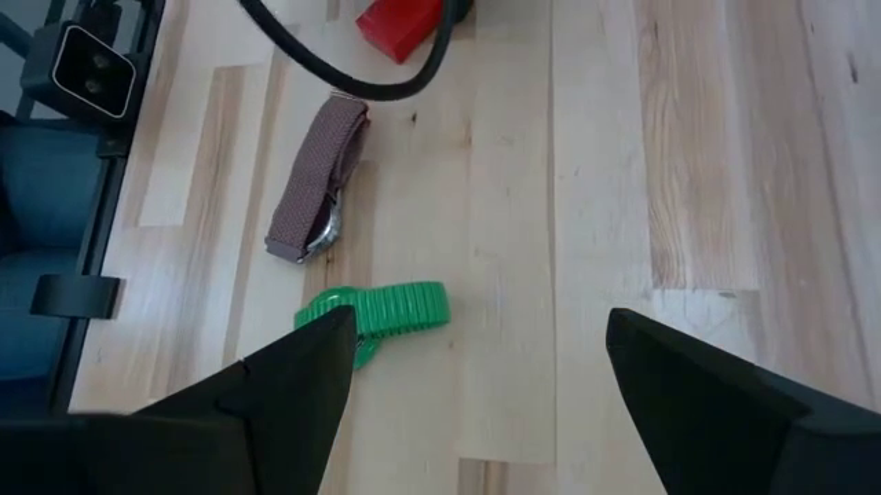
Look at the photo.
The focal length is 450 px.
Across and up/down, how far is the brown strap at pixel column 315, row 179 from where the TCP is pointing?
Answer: 8 cm left and 1 cm up.
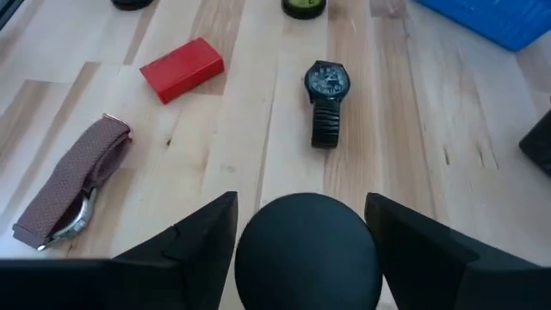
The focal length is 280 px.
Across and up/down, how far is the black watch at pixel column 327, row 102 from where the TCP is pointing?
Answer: 3 cm right and 2 cm up.
